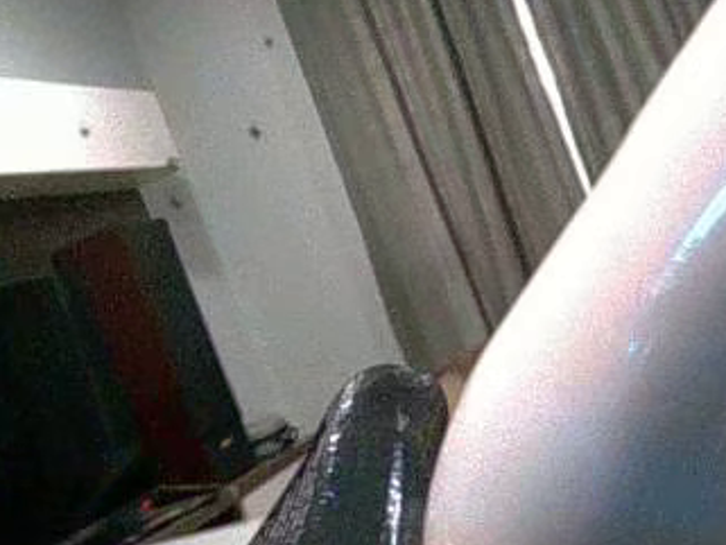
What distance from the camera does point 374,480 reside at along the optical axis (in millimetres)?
68

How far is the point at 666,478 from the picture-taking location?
55 millimetres

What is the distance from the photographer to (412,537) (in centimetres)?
6.4

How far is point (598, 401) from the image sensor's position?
0.186ft

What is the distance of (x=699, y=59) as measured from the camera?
61mm

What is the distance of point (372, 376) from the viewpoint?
90mm

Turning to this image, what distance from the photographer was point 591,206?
6.2cm

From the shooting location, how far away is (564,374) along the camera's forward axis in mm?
59

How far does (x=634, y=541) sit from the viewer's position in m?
0.06
